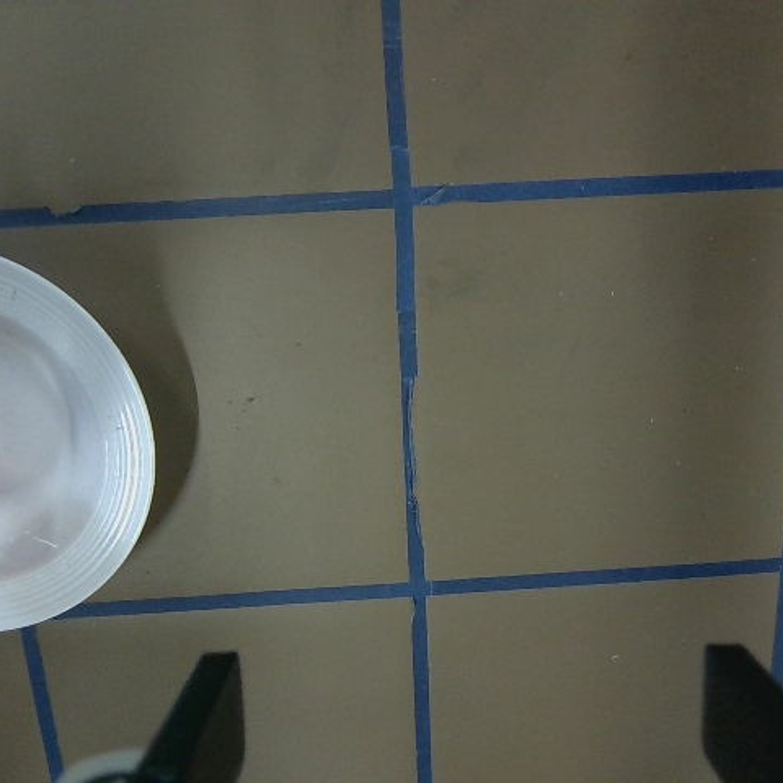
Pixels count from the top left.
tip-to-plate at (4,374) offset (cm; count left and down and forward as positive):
23.9, -3.8, 26.7
